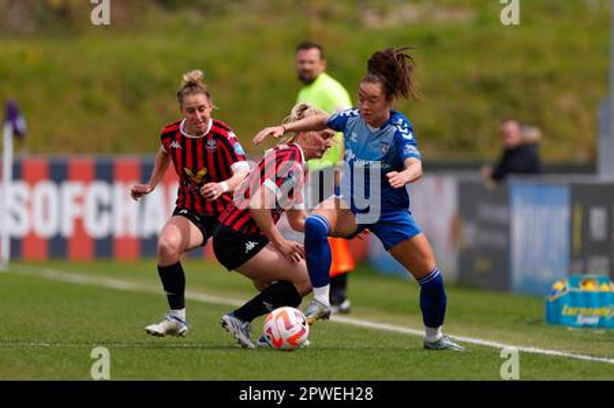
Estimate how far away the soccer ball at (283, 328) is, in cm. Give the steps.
Endpoints: (262, 329), (310, 328)
Real span ~ 29.9 cm
Span in the image = sqrt((310 - 262)**2 + (329 - 328)**2) = 48 px
Focal length ~ 3020 px
Depth = focal length * real span / span in the image = 3020 * 29.9 / 48 = 1881.2 cm
